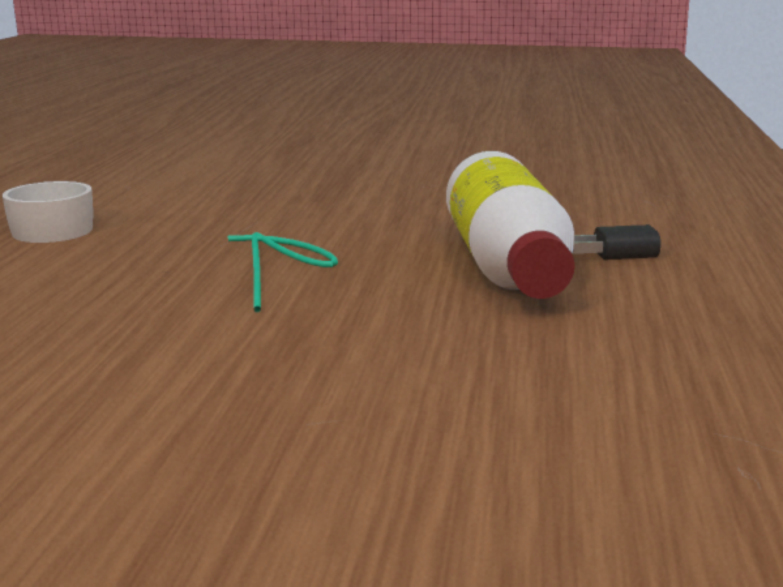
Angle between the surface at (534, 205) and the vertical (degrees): 63°
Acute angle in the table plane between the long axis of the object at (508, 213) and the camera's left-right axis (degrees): 85°
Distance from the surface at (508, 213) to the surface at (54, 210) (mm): 272 mm
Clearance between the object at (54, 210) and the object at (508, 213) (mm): 211 mm
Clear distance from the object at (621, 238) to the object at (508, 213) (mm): 14 mm
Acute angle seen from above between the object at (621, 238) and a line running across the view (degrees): 6°
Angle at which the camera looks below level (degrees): 20°
